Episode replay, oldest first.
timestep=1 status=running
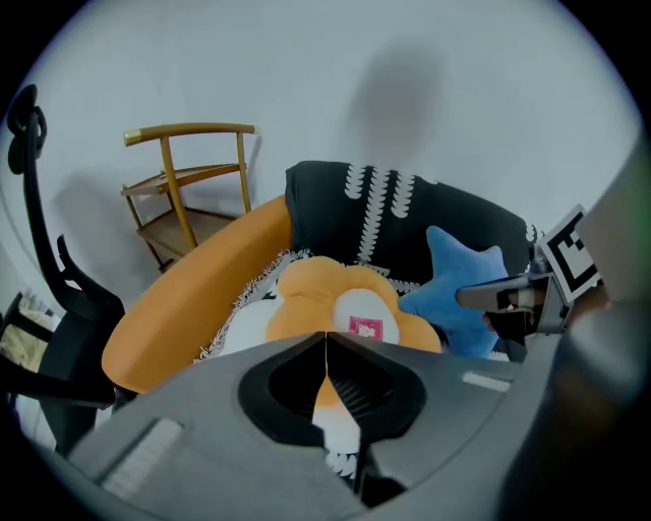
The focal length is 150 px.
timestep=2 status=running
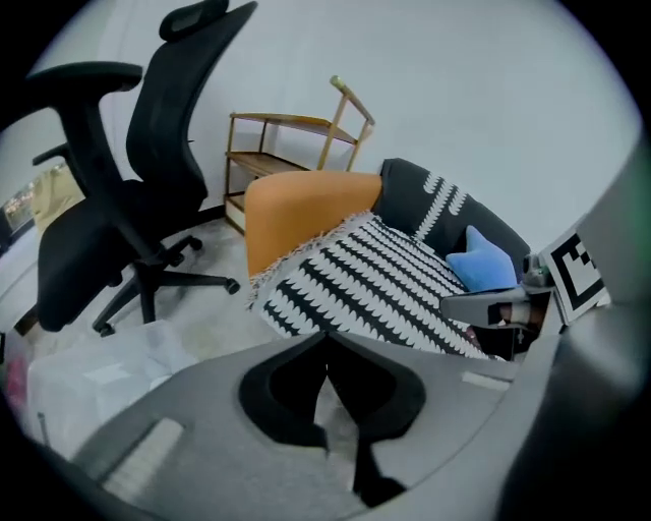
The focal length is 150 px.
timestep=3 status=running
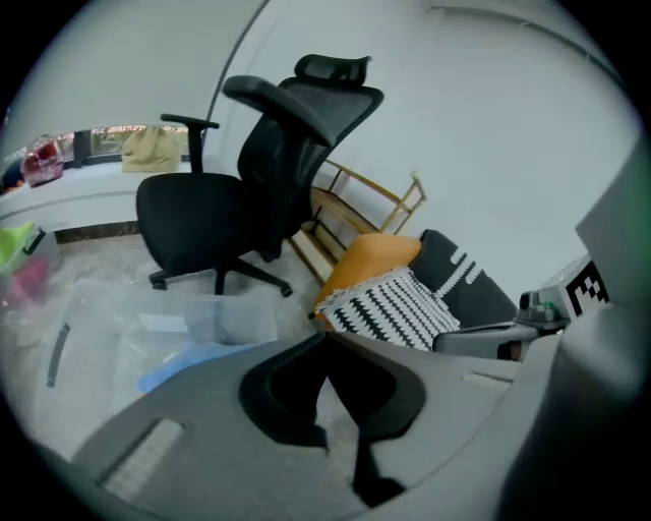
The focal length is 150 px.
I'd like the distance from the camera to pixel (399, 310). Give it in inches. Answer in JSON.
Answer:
{"estimate_in": 19.9}
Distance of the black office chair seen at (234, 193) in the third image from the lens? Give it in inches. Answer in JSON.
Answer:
{"estimate_in": 19.0}
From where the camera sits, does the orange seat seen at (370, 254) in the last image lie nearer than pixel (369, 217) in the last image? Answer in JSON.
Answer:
{"estimate": true}
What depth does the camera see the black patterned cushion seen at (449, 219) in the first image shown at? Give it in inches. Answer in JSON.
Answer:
{"estimate_in": 13.3}
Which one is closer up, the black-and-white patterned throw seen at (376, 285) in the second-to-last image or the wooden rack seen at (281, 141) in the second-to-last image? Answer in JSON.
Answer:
{"estimate": "black-and-white patterned throw"}
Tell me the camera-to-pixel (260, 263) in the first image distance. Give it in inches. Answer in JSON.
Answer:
{"estimate_in": 15.0}
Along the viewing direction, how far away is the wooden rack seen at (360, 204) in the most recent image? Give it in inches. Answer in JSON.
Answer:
{"estimate_in": 45.1}
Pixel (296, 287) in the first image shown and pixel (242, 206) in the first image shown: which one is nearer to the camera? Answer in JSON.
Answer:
{"estimate": "pixel (296, 287) in the first image shown"}
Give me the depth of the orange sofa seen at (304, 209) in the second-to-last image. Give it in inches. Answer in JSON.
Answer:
{"estimate_in": 11.0}
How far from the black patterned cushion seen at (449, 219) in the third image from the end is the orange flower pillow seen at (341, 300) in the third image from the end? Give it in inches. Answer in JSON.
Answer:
{"estimate_in": 14.0}
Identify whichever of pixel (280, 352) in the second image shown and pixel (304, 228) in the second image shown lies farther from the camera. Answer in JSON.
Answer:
{"estimate": "pixel (304, 228) in the second image shown"}
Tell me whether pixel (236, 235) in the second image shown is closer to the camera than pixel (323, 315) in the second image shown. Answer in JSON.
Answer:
{"estimate": false}
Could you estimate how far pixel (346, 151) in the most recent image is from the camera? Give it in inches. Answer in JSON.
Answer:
{"estimate_in": 39.6}
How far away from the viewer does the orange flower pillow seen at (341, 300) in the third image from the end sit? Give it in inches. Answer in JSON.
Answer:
{"estimate_in": 9.6}
